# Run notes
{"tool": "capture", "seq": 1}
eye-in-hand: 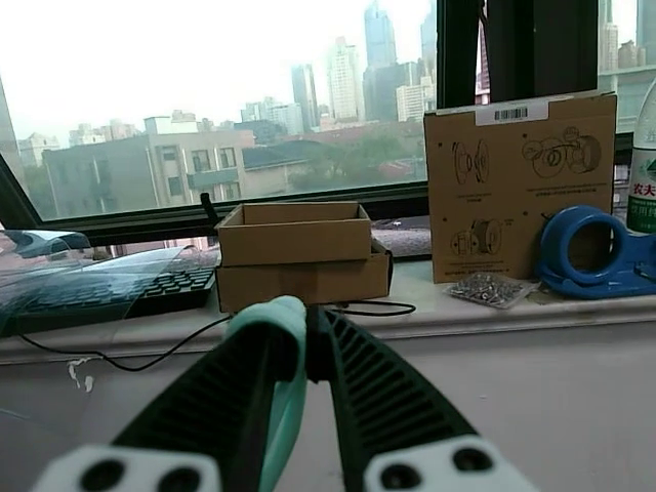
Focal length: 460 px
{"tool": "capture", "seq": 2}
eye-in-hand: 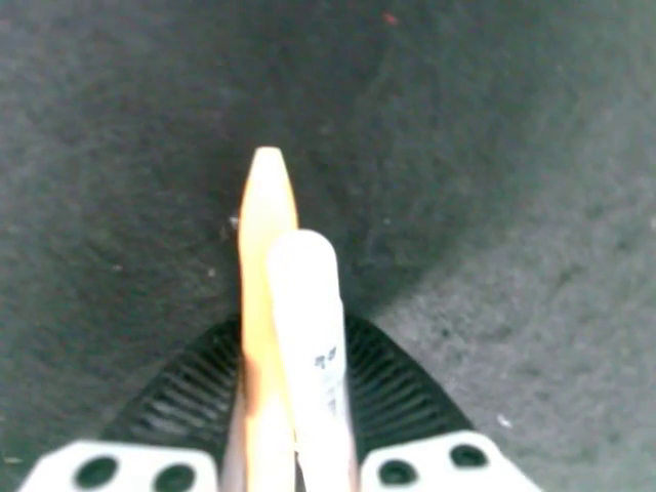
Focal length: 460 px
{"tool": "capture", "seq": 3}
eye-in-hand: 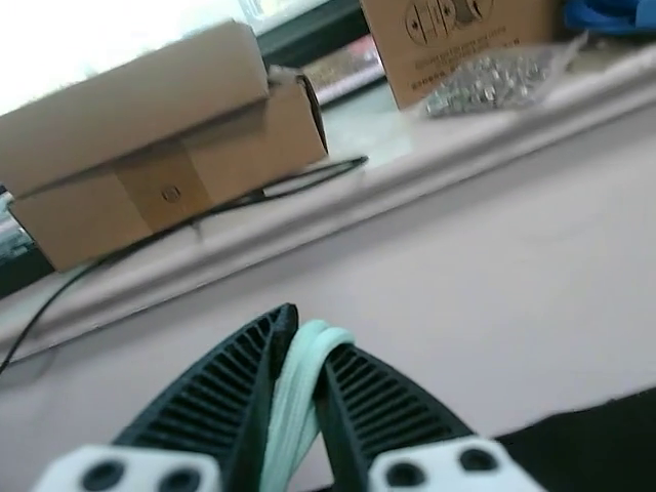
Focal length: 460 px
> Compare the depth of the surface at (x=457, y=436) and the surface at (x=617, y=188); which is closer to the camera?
The surface at (x=457, y=436).
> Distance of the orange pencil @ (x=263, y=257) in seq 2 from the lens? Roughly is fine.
0.11 m.
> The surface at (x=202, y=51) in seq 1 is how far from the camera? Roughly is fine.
0.84 m.
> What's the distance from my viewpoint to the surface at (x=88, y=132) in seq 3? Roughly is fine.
0.33 m.
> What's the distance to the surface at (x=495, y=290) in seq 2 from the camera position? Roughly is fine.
0.12 m.
